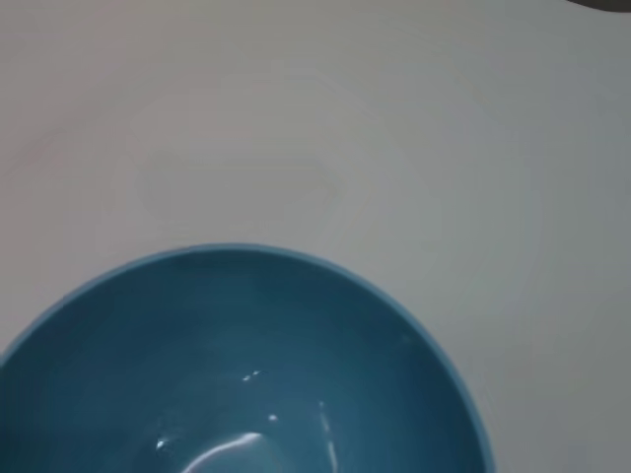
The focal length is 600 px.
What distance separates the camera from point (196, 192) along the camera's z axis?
31.6 centimetres

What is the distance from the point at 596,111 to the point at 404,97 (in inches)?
4.79

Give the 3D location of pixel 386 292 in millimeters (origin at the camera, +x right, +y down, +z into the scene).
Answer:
(31, 26, 285)

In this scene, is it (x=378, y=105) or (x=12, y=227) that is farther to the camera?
(x=378, y=105)

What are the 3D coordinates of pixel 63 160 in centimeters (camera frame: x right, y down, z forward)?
(-13.9, -4.2, 32.4)

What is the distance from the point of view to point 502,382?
26.1 centimetres

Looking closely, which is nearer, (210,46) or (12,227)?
(12,227)

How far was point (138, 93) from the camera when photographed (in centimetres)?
36.2

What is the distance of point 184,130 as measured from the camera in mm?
345

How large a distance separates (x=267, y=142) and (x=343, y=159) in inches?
1.77

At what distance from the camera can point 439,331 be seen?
0.274 meters

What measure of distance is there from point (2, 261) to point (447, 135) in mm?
247

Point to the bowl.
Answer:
(237, 374)

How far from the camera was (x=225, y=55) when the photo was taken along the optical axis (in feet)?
1.281

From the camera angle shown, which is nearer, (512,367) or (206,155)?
(512,367)

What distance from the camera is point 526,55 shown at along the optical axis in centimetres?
41.3

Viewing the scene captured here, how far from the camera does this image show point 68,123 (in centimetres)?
34.2

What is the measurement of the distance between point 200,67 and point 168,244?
0.142 meters
